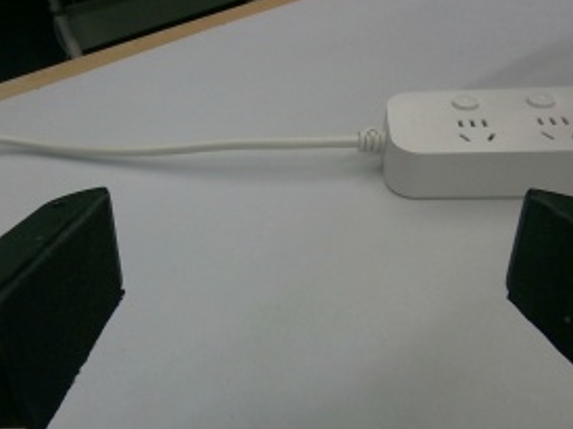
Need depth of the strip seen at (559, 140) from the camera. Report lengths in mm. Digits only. 240
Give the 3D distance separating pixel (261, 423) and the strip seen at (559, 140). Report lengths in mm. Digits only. 206
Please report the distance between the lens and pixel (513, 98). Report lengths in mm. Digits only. 274
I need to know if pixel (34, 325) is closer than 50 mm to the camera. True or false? False
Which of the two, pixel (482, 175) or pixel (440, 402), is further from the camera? pixel (482, 175)
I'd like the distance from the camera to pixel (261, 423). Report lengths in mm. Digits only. 172
